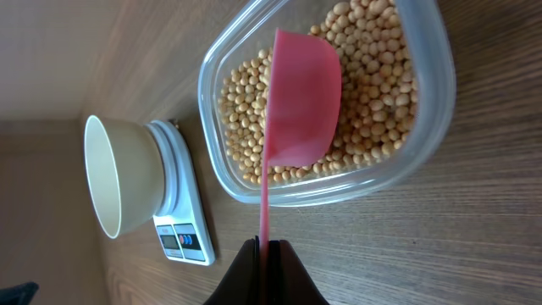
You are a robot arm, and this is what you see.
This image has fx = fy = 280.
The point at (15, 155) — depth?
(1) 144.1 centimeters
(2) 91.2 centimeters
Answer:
2
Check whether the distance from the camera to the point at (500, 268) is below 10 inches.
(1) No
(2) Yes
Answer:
2
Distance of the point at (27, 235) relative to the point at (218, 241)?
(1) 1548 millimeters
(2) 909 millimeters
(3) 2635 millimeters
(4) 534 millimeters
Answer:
2
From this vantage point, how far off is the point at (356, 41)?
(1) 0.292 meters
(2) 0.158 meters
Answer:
2
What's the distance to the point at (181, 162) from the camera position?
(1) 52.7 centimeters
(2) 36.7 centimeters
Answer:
2
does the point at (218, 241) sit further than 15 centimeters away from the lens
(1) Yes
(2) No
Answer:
1
